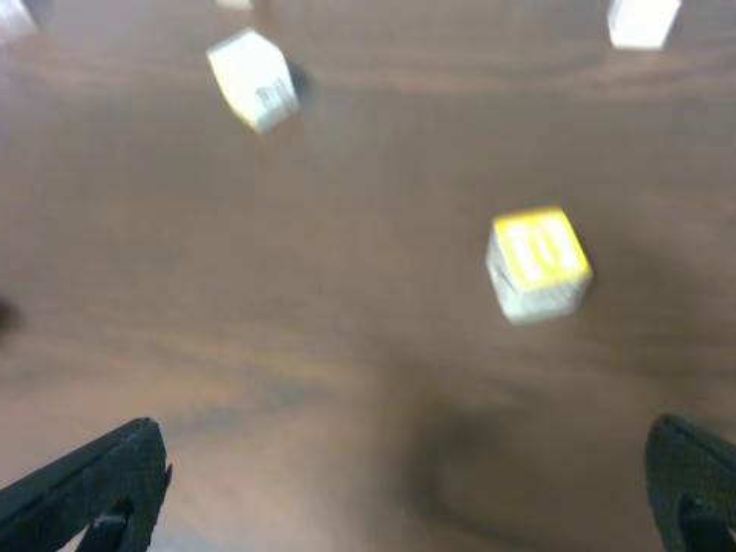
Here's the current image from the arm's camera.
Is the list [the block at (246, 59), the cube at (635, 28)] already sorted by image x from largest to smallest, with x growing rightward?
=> no
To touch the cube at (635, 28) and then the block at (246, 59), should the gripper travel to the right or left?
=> left
